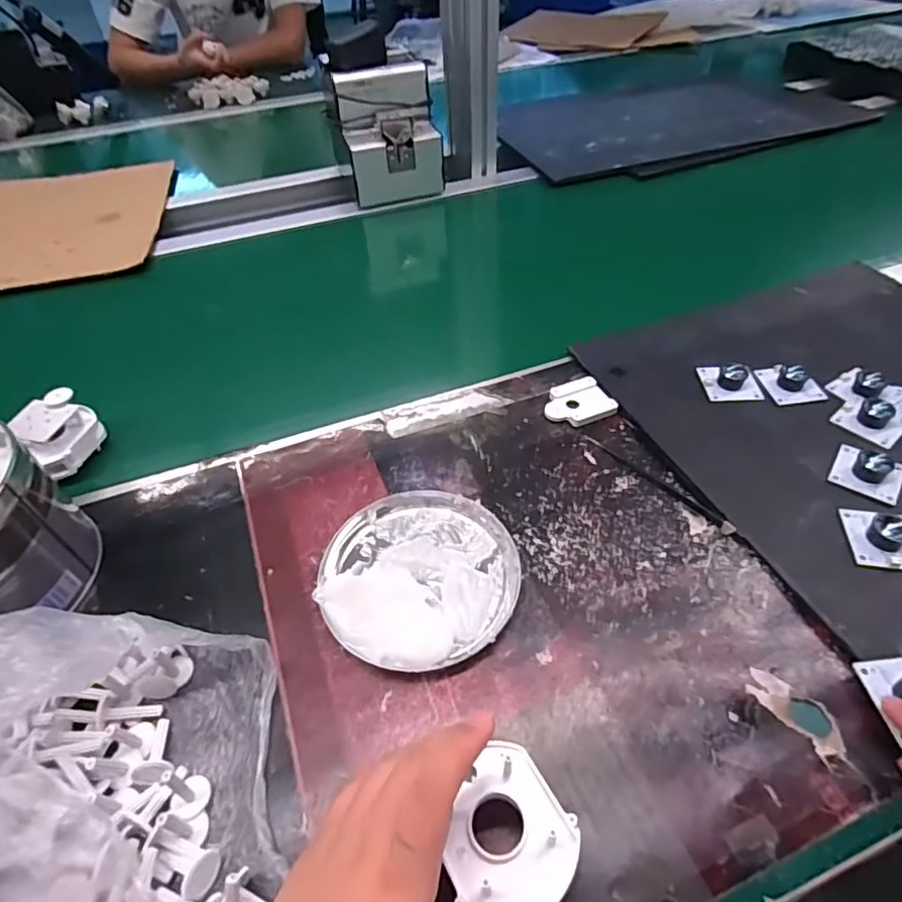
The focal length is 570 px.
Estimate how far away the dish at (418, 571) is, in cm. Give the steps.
Endpoints: (316, 581), (521, 581)
Actual size ≈ 13.5 cm
Apparent size = 521 - 316 = 205 px
Distance = focal length × actual size / apparent size = 570 × 13.5 / 205 = 37.5 cm
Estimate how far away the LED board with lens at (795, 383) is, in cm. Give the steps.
Endpoints: (754, 371), (827, 399)
Actual size ≈ 6.6 cm
Apparent size = √((827 - 754)² + (399 - 371)²) = 78 px
Distance = focal length × actual size / apparent size = 570 × 6.6 / 78 = 48.2 cm
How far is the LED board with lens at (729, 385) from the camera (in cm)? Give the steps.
Endpoints: (696, 368), (764, 399)
Actual size ≈ 6.3 cm
Apparent size = √((764 - 696)² + (399 - 368)²) = 75 px
Distance = focal length × actual size / apparent size = 570 × 6.3 / 75 = 47.9 cm
